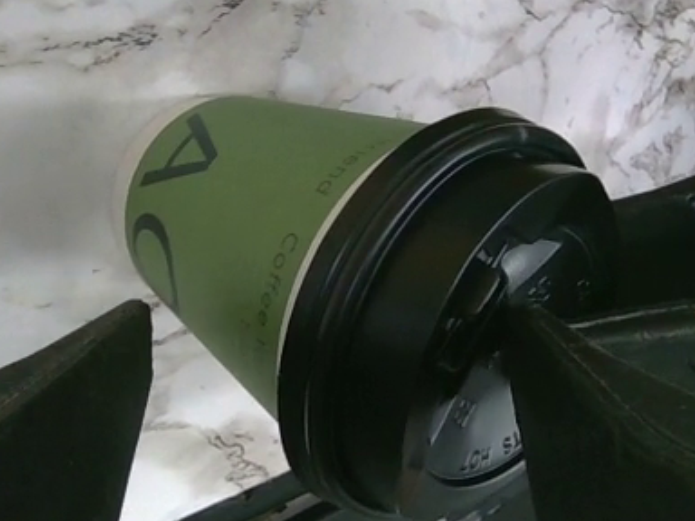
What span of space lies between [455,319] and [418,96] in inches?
6.69

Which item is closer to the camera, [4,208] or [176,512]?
[4,208]

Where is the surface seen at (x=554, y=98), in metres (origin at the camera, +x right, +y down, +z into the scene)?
(0.101, -0.079, 0.339)

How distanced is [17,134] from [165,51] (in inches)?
1.82

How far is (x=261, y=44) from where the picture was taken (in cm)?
21.8

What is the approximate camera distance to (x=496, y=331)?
0.133m

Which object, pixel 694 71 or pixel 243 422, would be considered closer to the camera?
pixel 243 422

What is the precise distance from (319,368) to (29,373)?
1.82 inches

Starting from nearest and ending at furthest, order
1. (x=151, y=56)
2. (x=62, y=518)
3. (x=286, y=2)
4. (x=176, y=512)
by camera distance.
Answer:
(x=62, y=518), (x=151, y=56), (x=286, y=2), (x=176, y=512)

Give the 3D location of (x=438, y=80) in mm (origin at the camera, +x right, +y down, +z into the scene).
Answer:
(36, -72, 279)

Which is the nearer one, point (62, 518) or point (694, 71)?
point (62, 518)

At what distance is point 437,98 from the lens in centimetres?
28.2

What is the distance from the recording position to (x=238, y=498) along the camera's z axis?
11.52 inches

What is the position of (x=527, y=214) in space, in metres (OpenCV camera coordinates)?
(0.032, -0.008, 0.125)

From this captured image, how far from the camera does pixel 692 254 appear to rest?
174mm

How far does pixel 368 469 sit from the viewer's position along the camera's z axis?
0.129 m

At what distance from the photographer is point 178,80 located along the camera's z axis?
0.666ft

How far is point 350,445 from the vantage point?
12.9cm

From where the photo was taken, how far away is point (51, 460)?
0.101 meters

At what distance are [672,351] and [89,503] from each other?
11.7cm

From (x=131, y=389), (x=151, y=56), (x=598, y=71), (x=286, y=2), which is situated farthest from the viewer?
(x=598, y=71)

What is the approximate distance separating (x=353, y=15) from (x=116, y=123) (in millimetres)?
91
